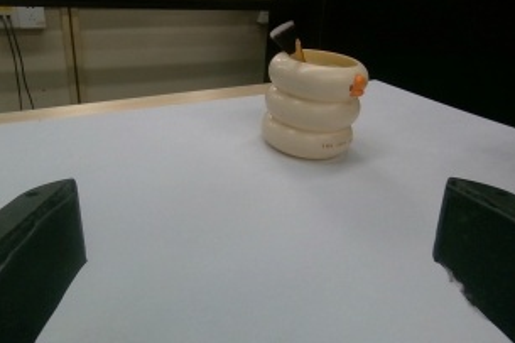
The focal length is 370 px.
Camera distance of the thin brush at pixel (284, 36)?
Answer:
36 cm
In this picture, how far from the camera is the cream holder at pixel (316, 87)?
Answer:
35 cm
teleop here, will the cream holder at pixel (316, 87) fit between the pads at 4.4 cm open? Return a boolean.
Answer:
false
